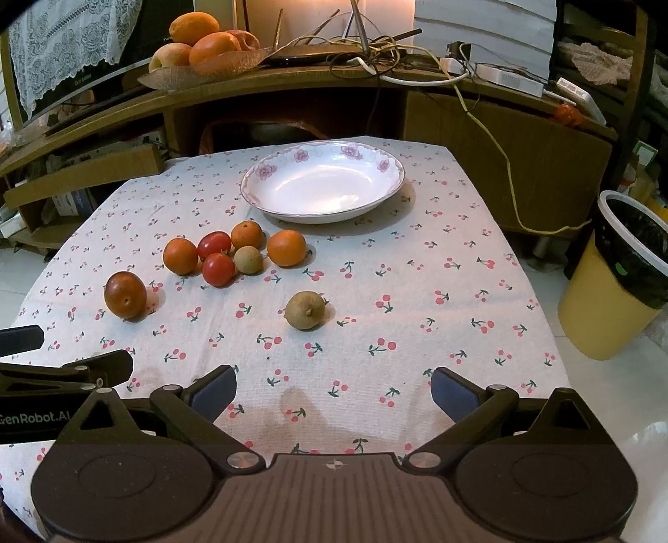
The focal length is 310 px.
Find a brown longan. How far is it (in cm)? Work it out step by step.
Pixel: (249, 259)
Edge pixels: (243, 247), (254, 274)
Size in pixels = √((254 - 243)² + (274 - 247)²) = 29 px
Real size ≈ 2.6 cm
Depth = focal length · real size / size in pixels = 310 · 2.6 / 29 = 27.8 cm
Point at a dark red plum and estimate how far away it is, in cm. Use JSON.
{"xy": [125, 295], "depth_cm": 21.5}
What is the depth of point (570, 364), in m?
0.482
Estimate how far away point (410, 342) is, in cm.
21.0
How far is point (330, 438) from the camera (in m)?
0.169
